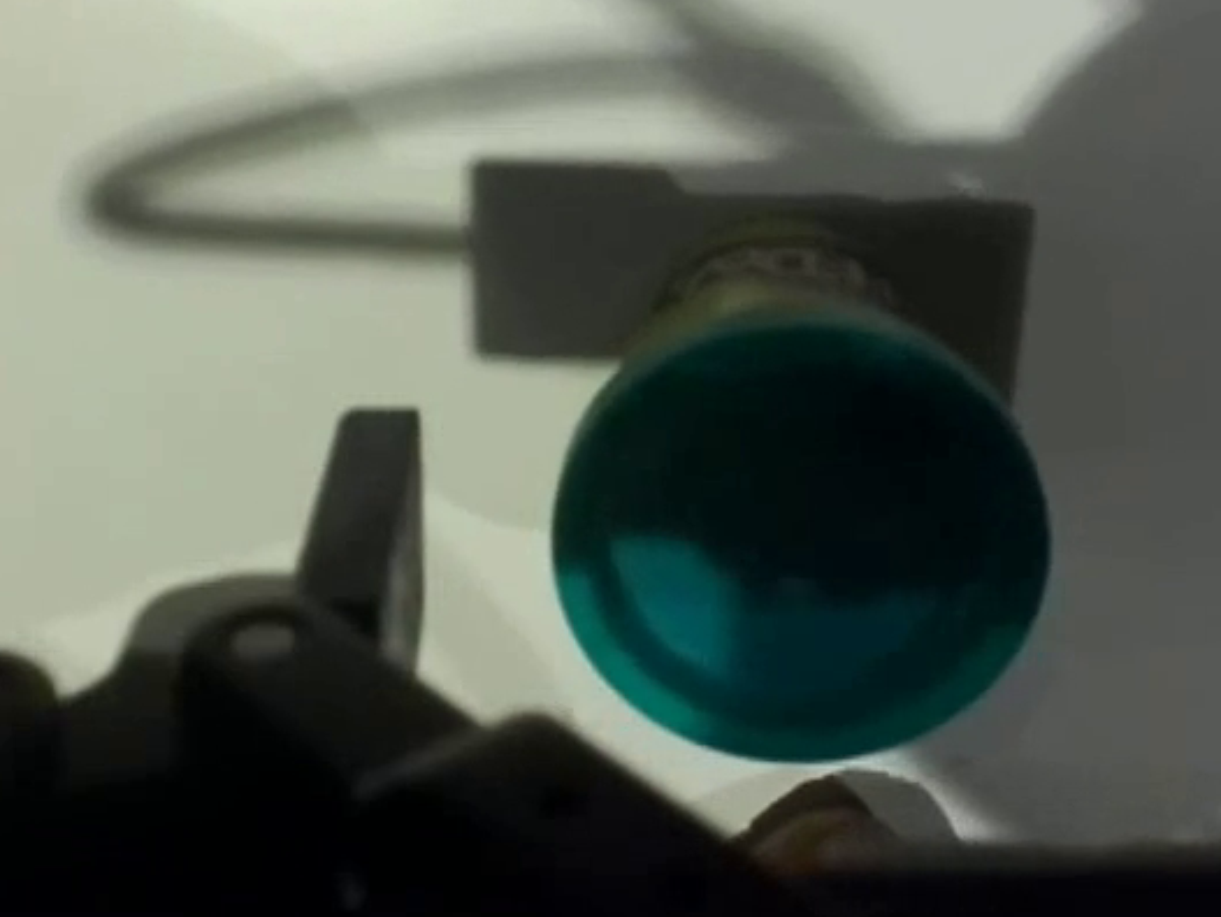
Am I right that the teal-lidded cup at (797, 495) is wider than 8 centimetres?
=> No
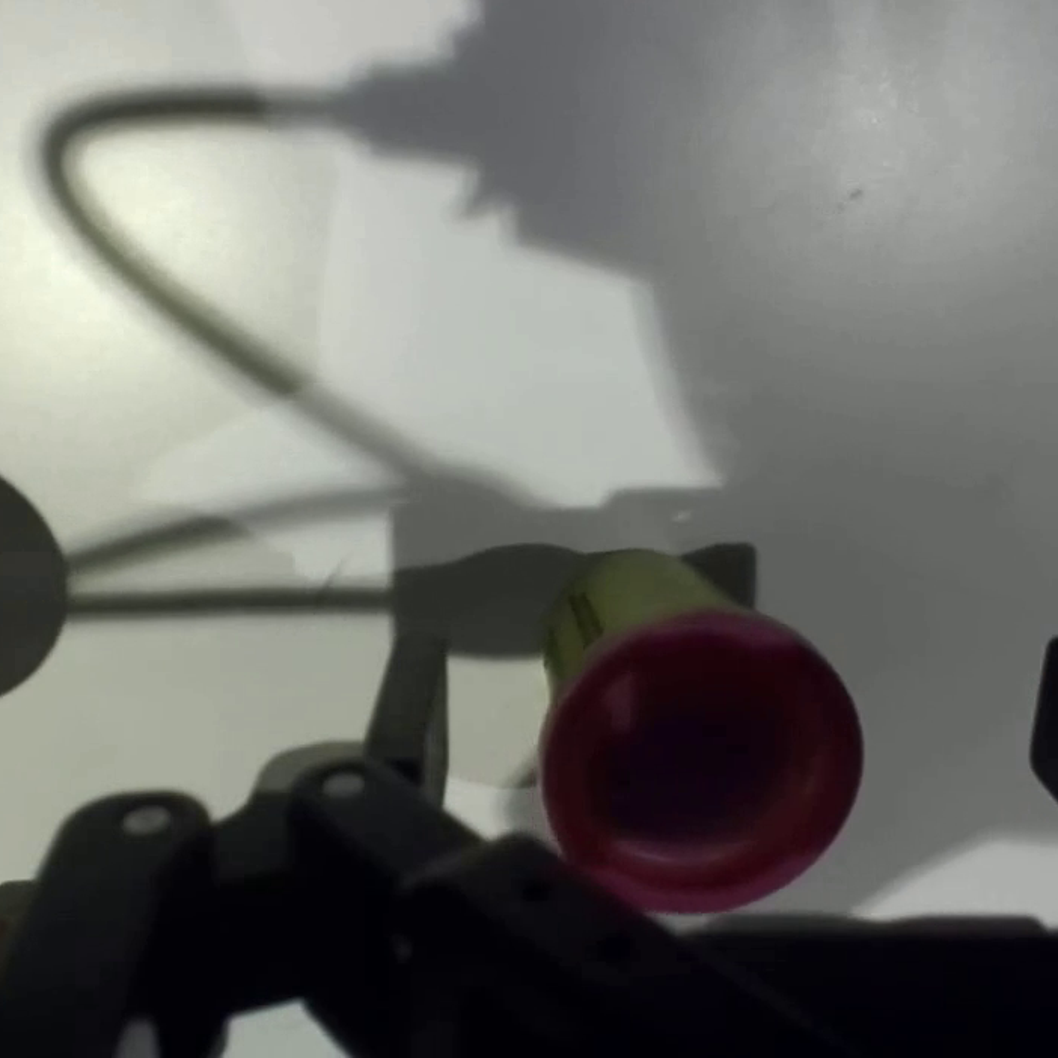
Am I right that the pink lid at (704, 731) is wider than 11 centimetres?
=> No
